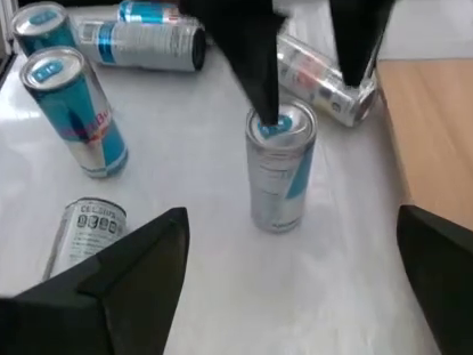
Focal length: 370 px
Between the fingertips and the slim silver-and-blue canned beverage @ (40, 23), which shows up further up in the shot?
The slim silver-and-blue canned beverage @ (40, 23)
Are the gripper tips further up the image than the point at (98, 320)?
Yes
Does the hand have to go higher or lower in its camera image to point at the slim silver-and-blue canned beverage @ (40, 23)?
Up
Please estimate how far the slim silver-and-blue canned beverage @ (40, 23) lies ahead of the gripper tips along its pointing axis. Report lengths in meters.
0.27 m
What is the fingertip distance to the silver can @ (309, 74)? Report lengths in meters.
0.33 m
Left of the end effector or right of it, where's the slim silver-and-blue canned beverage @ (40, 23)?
Left
